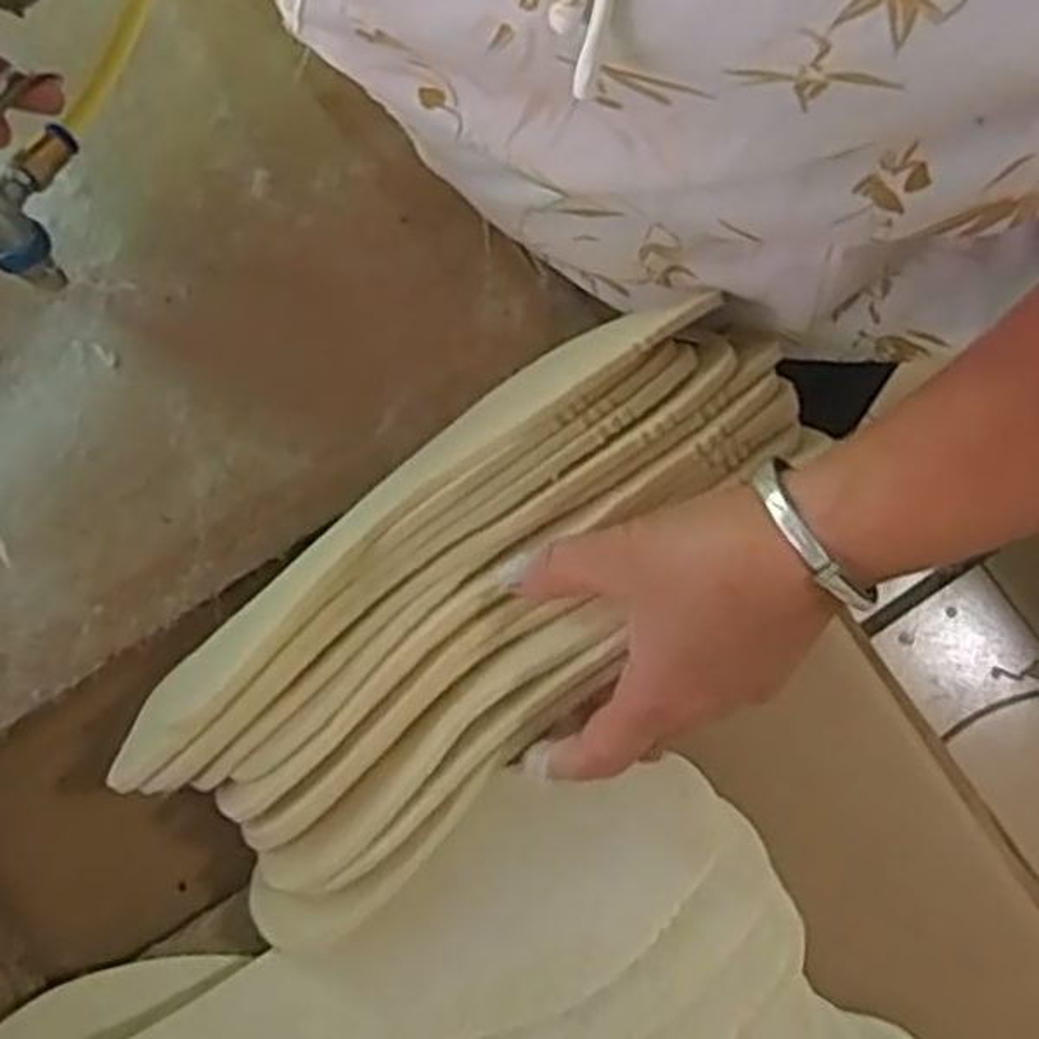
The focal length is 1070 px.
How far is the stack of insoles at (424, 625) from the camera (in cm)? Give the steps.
Edge pixels: (251, 880), (779, 357)
Actual size ~ 30.8 cm
Size in the image = sqrt((779 - 251)**2 + (880 - 357)**2) = 743 px
Depth = focal length * actual size / size in the image = 1070 * 30.8 / 743 = 44.4 cm
